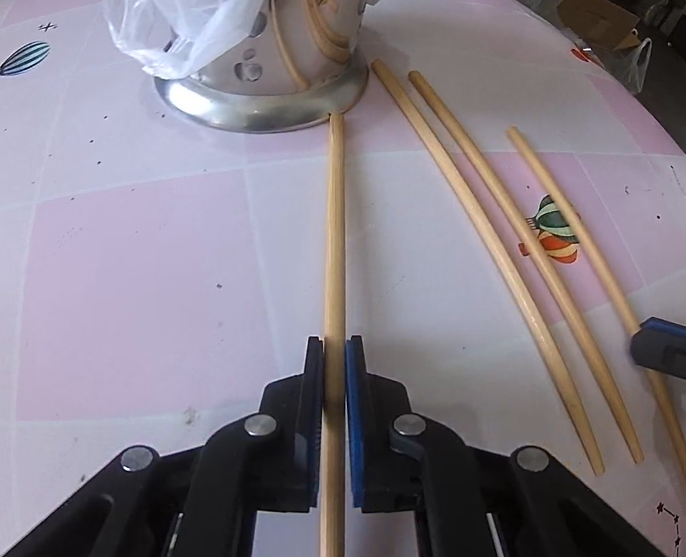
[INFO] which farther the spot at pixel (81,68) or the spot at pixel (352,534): The spot at pixel (81,68).
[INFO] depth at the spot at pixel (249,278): 14 centimetres.
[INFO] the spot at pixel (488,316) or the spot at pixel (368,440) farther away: The spot at pixel (488,316).
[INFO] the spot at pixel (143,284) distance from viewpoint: 13 centimetres.
